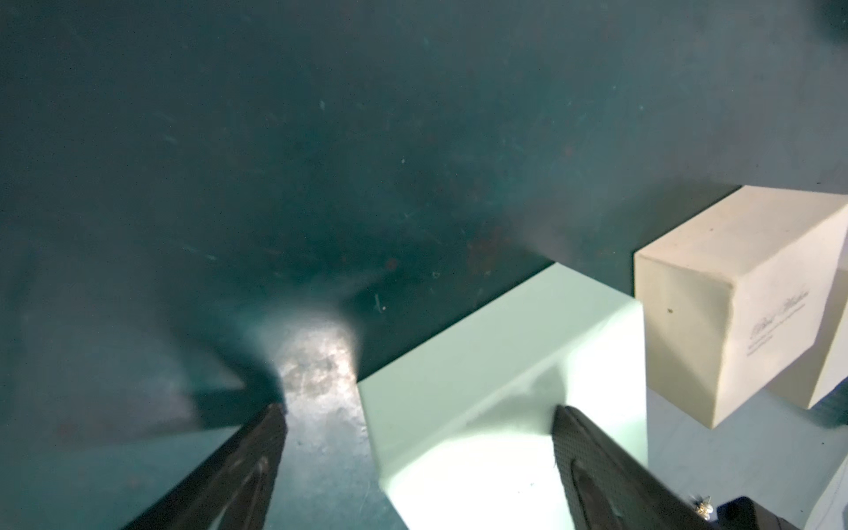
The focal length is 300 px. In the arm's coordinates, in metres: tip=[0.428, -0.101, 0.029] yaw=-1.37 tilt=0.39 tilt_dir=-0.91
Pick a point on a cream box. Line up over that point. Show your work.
Cream box: at (734, 298)
Going straight down, the gripper lands at: (421, 425)
Error right in the picture ≈ 0.119 m
Error up in the picture ≈ 0.029 m
Picture right, in the arm's axes = (cos(yaw), sin(yaw)) = (cos(-1.37), sin(-1.37)) = (0.199, -0.980)
Picture up, in the arm's axes = (-sin(yaw), cos(yaw)) = (0.980, 0.199)
Move = error right × picture right + error up × picture up = 0.119 × (0.199, -0.980) + 0.029 × (0.980, 0.199) = (0.052, -0.111) m
New position = tip + move = (0.428, -0.101) + (0.052, -0.111) = (0.480, -0.212) m
Distance to move = √(0.052² + (-0.111)²) = 0.123 m
Already lined up (within 0.02 m)? 0.123 ≥ 0.02, so no
